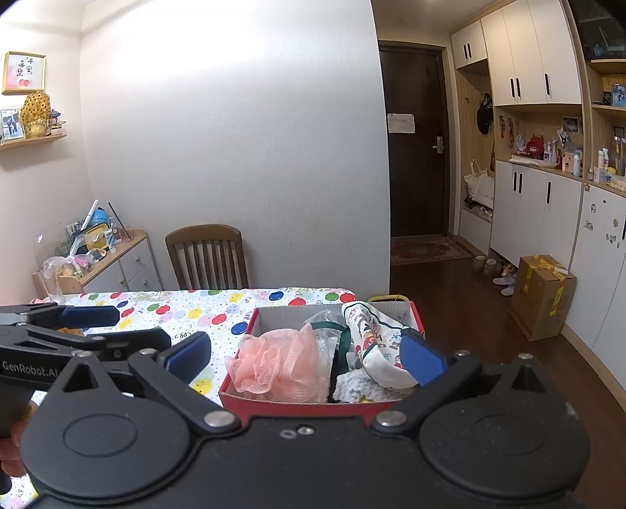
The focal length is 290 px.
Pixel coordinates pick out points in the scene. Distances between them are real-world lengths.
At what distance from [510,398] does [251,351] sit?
1.106 ft

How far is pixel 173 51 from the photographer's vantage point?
103.6cm

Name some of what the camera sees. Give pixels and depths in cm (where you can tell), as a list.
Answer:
- red shoebox [313, 407]: 30.4 cm
- balloon-print cloth [219, 309]: 71.0 cm
- clear plastic bag [323, 352]
- pink mesh bath pouf [274, 364]
- wooden chair [207, 255]: 145.4 cm

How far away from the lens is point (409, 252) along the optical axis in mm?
2728

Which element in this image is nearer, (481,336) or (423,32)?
(481,336)

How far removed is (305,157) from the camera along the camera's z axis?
1.28m

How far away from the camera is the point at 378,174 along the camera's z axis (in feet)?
4.30

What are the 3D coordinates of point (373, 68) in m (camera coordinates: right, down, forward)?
(0.306, -0.923, 1.098)

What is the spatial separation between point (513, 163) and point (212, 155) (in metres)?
2.11

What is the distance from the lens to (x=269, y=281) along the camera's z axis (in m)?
1.53

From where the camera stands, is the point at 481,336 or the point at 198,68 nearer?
the point at 198,68

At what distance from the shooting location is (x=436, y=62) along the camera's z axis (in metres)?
2.29

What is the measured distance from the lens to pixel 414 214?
2.97 metres

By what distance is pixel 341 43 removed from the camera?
1.05 meters

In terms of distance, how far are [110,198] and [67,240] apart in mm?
380

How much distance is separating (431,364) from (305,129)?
1314 mm

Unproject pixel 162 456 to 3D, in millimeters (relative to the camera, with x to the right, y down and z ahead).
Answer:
(-27, 35, 40)

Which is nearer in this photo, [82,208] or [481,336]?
[82,208]
